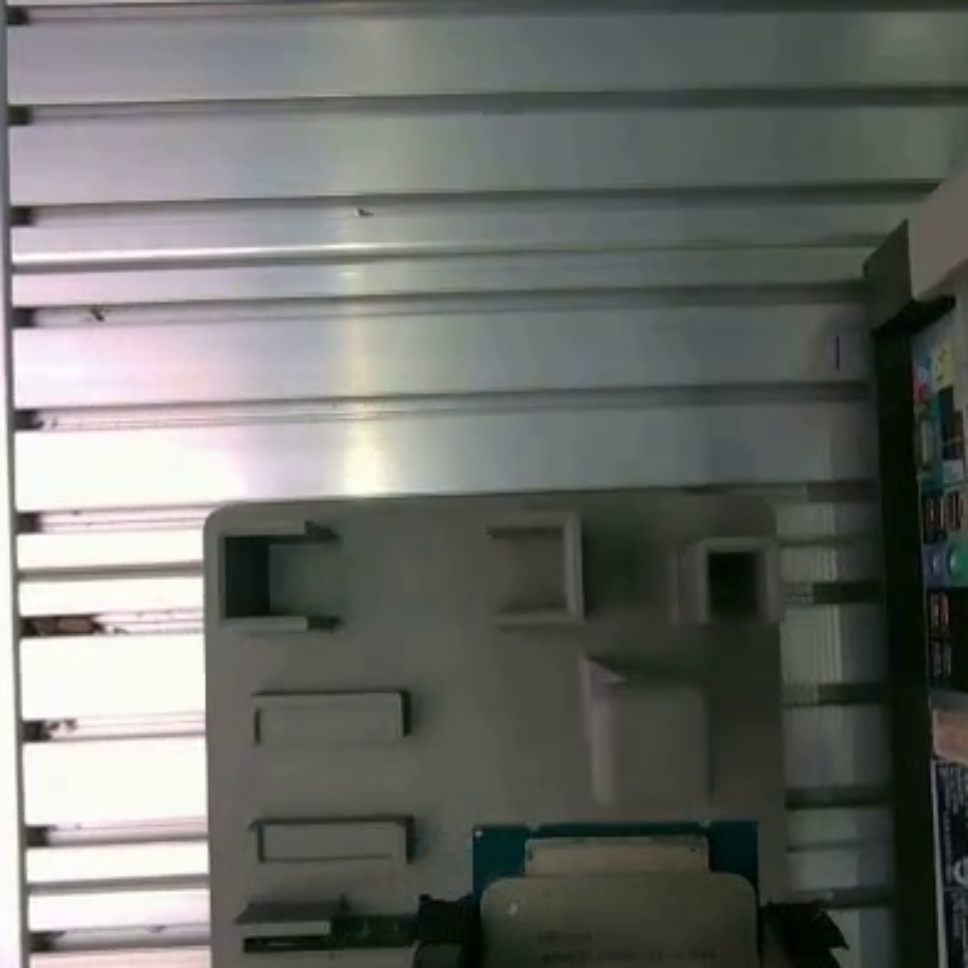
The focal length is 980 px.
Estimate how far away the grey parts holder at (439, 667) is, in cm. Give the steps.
Actual size ≈ 21.6 cm
Edge pixels: (209, 766), (781, 750)
Apparent size = sqrt((781 - 209)^2 + (766 - 750)^2) = 572 px
Distance = focal length * actual size / apparent size = 980 * 21.6 / 572 = 37.0 cm
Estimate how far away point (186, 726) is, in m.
0.371
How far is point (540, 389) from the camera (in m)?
0.380
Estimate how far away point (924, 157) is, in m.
0.388
